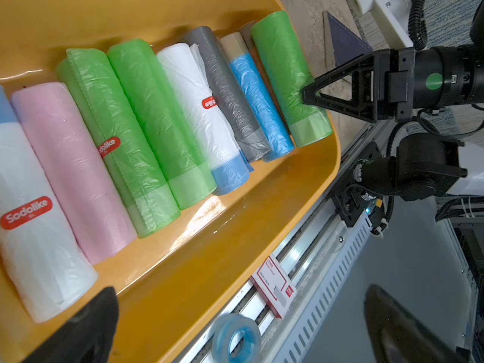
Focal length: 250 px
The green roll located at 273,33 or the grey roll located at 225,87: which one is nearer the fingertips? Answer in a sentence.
Of the green roll located at 273,33 and the grey roll located at 225,87, the fingers are closer to the grey roll.
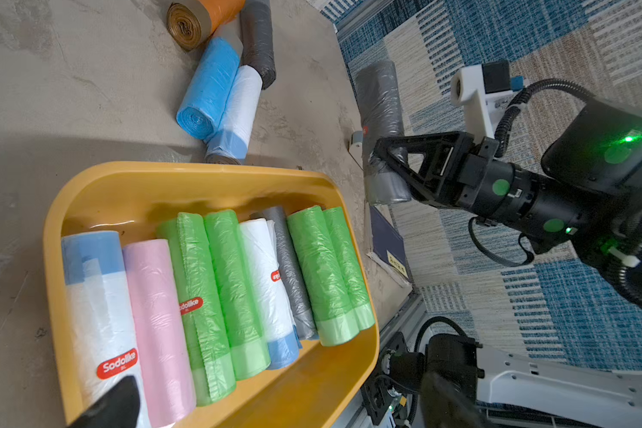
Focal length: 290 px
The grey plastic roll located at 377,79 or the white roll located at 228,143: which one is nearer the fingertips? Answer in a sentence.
Of the grey plastic roll located at 377,79 and the white roll located at 228,143, the fingers are closer to the white roll.
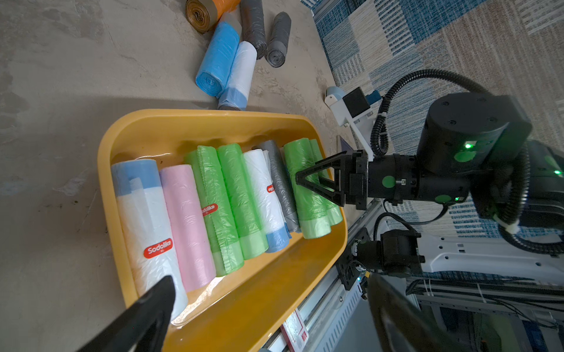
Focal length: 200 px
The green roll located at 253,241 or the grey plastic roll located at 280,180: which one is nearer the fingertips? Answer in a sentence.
Of the green roll located at 253,241 and the grey plastic roll located at 280,180, the fingers are closer to the green roll.
